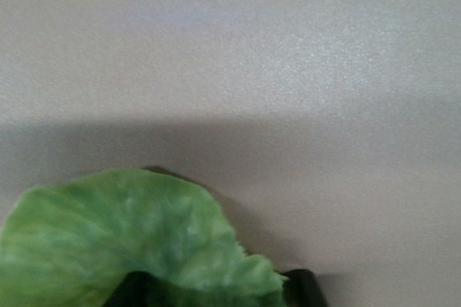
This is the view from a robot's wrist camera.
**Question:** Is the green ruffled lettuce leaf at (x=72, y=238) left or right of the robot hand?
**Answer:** left

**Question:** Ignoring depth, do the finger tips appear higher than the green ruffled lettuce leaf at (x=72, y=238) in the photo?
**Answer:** no

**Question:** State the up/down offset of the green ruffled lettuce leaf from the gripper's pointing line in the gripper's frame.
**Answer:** up 0.033 m

